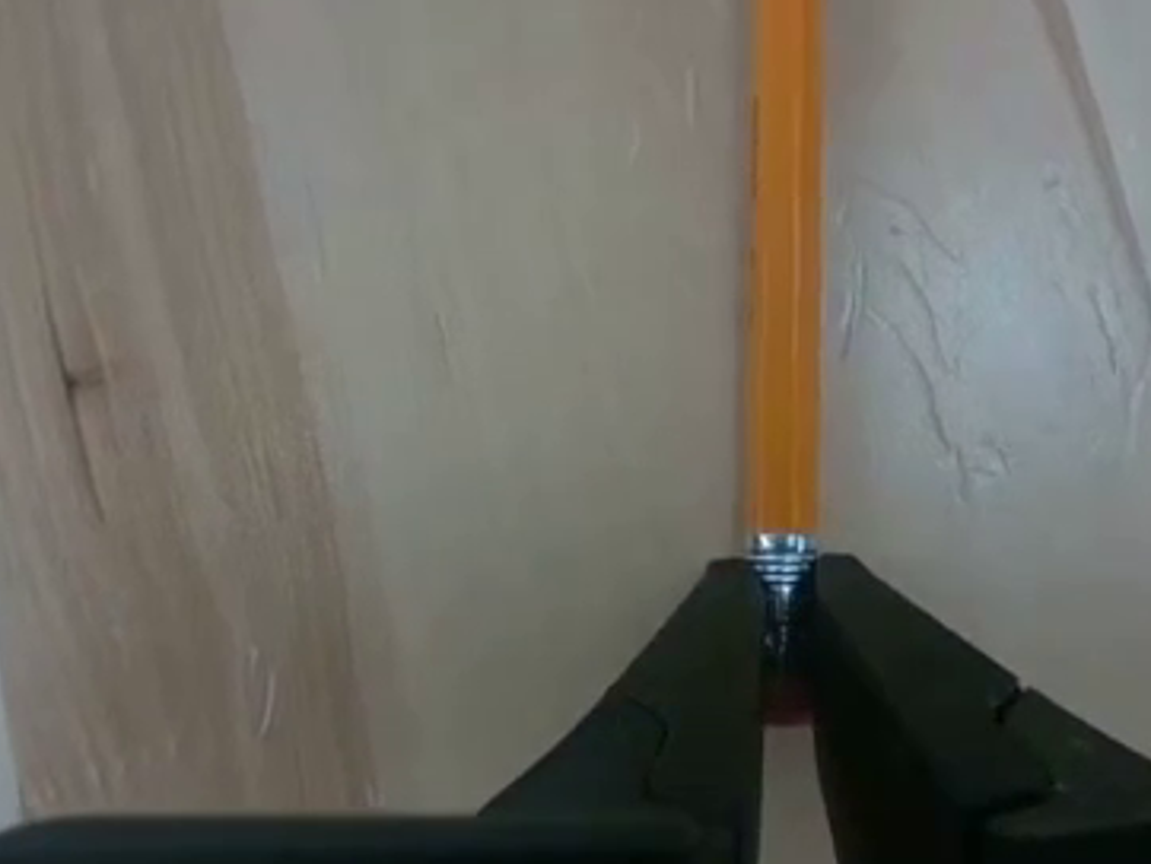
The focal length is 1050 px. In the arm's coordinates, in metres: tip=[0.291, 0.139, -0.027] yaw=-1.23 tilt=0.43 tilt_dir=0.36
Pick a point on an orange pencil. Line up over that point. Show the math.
Orange pencil: at (783, 385)
Where the gripper would land: (784, 597)
Offset right in the image ≈ -0.001 m
Offset up in the image ≈ 0.022 m
Image right, in the arm's axes = (cos(yaw), sin(yaw)) = (cos(-1.23), sin(-1.23)) = (0.334, -0.942)
Image up, in the arm's axes = (-sin(yaw), cos(yaw)) = (0.942, 0.334)
Move = offset right × image right + offset up × image up = -0.001 × (0.334, -0.942) + 0.022 × (0.942, 0.334) = (0.020, 0.008) m
Goal = tip + move = (0.291, 0.139) + (0.020, 0.008) = (0.311, 0.147) m
Length of the move = √(0.020² + 0.008²) = 0.022 m
Lined up before moving (within 0.02 m)? 0.022 ≥ 0.02, so no
